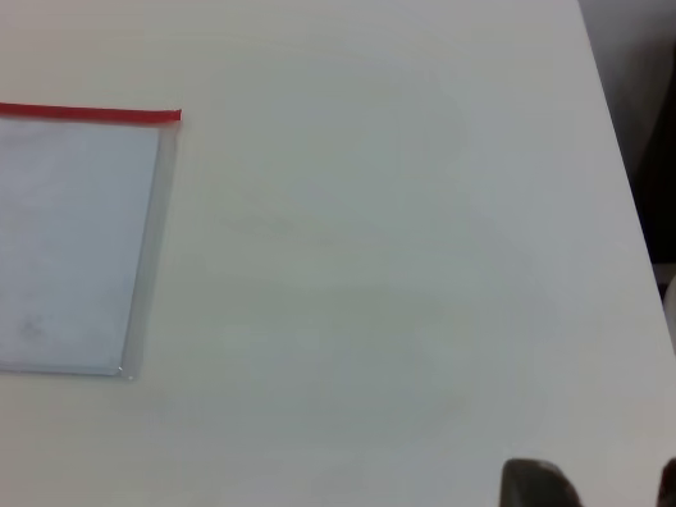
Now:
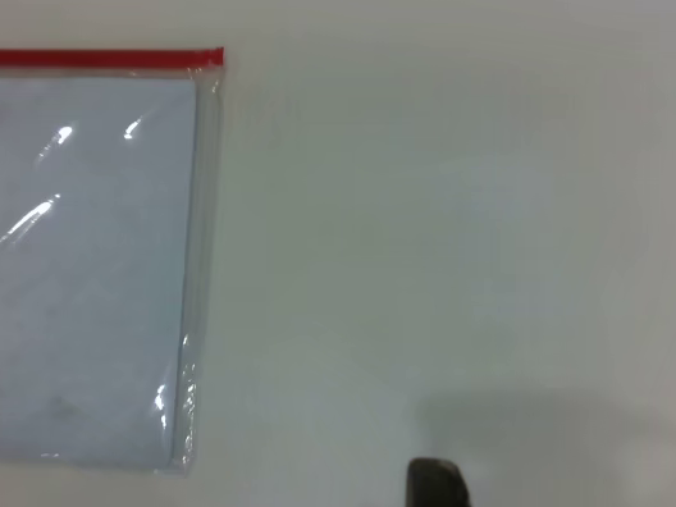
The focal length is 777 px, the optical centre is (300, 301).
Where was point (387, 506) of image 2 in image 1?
[294, 406]
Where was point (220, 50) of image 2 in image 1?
[179, 111]
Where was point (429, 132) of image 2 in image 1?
[326, 169]
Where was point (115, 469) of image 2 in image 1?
[71, 379]
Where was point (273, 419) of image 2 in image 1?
[205, 345]
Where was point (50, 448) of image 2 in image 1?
[17, 363]
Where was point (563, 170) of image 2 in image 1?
[419, 195]
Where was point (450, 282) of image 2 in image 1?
[341, 258]
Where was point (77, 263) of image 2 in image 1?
[55, 237]
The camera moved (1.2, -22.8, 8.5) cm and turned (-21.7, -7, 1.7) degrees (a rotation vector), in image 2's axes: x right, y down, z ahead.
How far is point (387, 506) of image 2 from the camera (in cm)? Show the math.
In image 1: (294, 406)
Lens distortion: small
Corrected for the turn = (294, 406) rotated by (21.7, 7, -1.7) degrees = (390, 105)
Shift in y = 105 − 506 = -401 px
Pixels from centre = 105 − 301 = -196 px
Depth = (focal length × move down − pixels from centre × move ahead) / shift = (777 × (-22.8) − (-196) × 8.5) / (-401) = (-17715.6 − (-1666)) / (-401) = -16049.6 / (-401) = 40.0 cm
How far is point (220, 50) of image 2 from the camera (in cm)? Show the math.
In image 1: (179, 111)
Lens distortion: small
Corrected for the turn = (179, 111) rotated by (21.7, 7, -1.7) degrees = (251, -244)
Shift in y = -244 − 50 = -294 px
Pixels from centre = -244 − 301 = -545 px
Depth = (focal length × move down − pixels from centre × move ahead) / shift = (777 × (-22.8) − (-545) × 8.5) / (-294) = (-17715.6 − (-4632.5)) / (-294) = -13083.1 / (-294) = 44.5 cm
